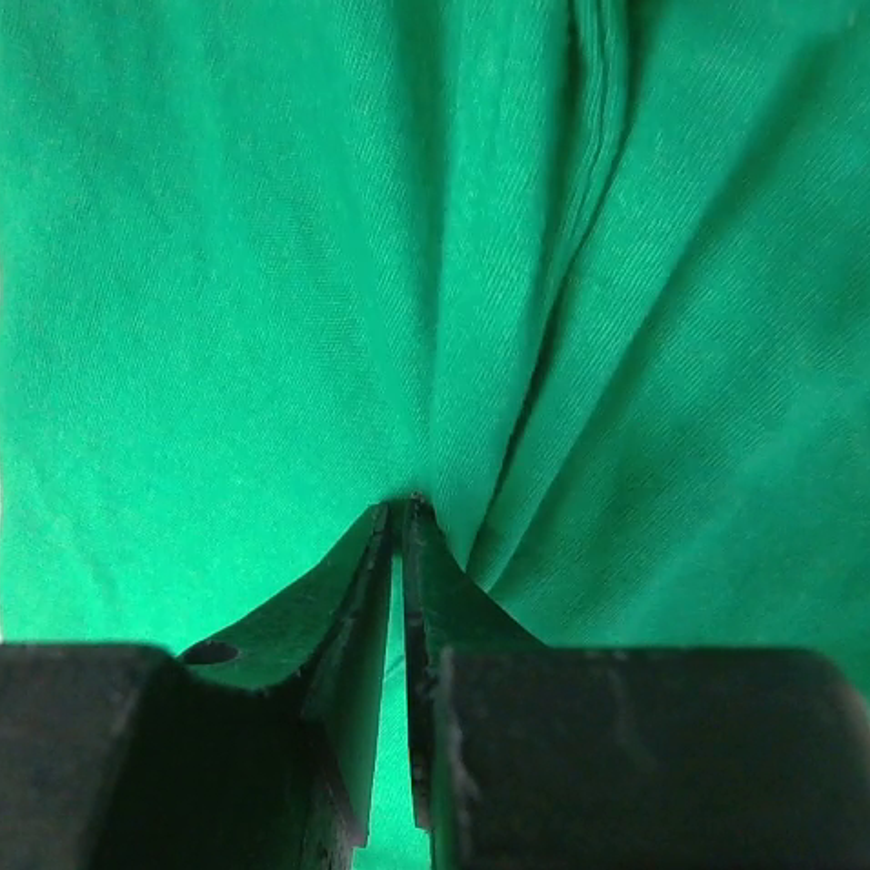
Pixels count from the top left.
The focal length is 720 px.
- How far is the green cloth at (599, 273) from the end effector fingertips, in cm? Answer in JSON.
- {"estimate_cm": 6.5}
